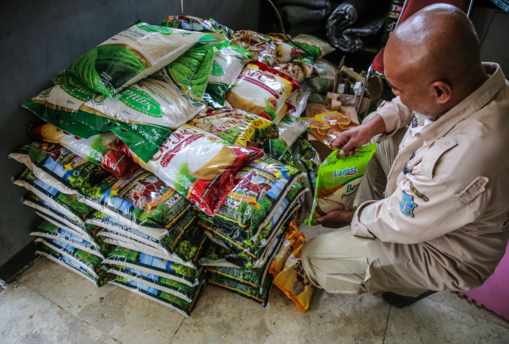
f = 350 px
Quick check: width of the khaki trousers seen at (353, 251)? Roughly is fine.
Answer:
I'd estimate 14 inches.
So how far is the transparent plastic rice bag seen at (127, 58) from the khaki trousers seen at (353, 251)? Roughly is fine.
Answer:
The distance is about 33 inches.
What is the longest measurement of the transparent plastic rice bag seen at (127, 58)? Roughly is fine.
Answer:
My estimate is 17 inches.
